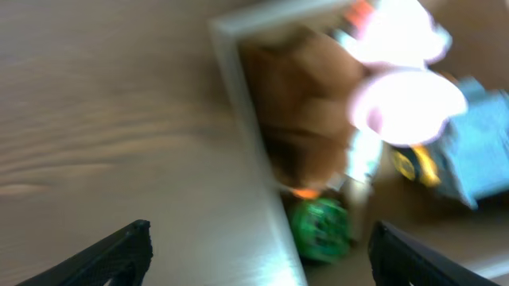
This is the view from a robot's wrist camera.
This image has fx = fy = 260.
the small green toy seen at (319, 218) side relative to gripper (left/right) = Right.
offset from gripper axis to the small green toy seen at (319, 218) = Right by 2.1 in / down by 3.1 in.
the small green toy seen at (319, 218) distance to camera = 8.4 in.
